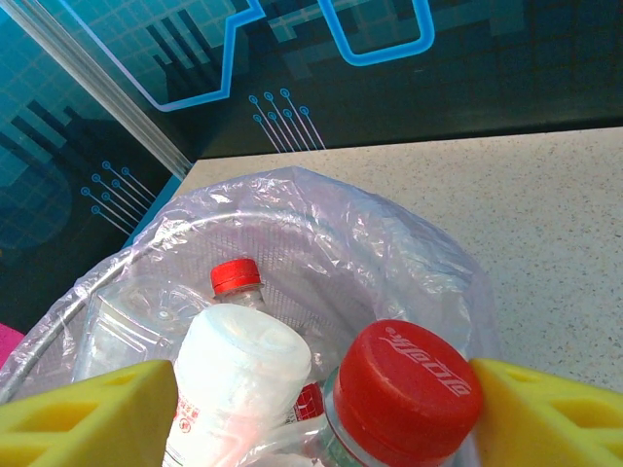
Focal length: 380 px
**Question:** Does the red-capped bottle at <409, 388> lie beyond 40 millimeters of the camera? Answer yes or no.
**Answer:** Yes

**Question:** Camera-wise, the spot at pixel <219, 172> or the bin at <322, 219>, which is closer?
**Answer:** The bin at <322, 219>

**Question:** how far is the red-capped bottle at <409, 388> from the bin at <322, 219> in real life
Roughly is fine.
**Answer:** 100 millimeters

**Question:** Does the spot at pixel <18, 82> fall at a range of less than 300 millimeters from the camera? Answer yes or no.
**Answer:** No

